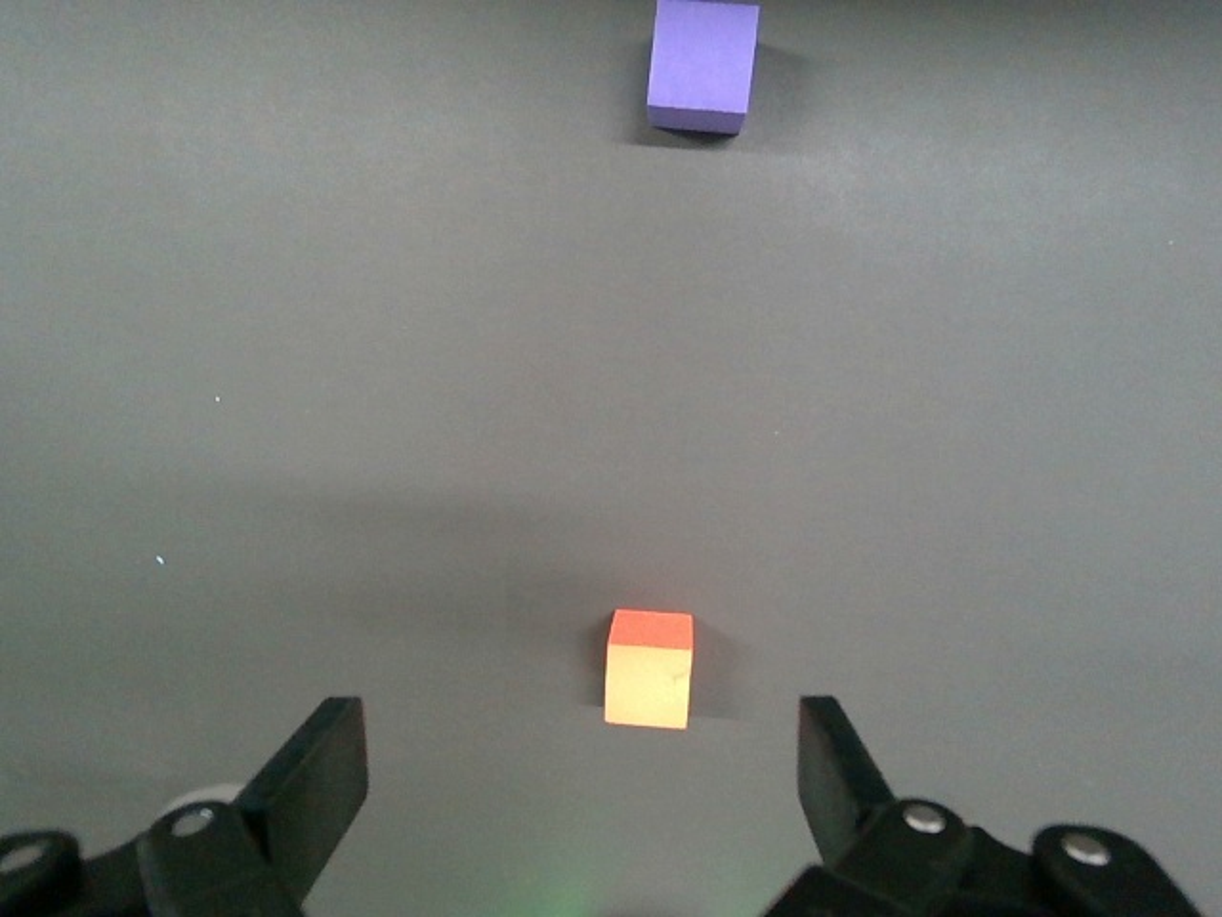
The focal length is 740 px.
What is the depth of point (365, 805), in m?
0.64
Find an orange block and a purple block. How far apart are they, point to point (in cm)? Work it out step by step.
Orange block: at (652, 640), depth ≈ 53.2 cm
Purple block: at (701, 62), depth ≈ 43.7 cm
Difference in the image plane ≈ 36.8 cm
Depth difference = 53.2 - 43.7 = 9.5 cm
Total distance = √(difference in the image plane² + depth difference²) = √(36.8² + 9.5²) = 38.0 cm
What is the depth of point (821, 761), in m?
0.13
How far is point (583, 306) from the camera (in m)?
0.53
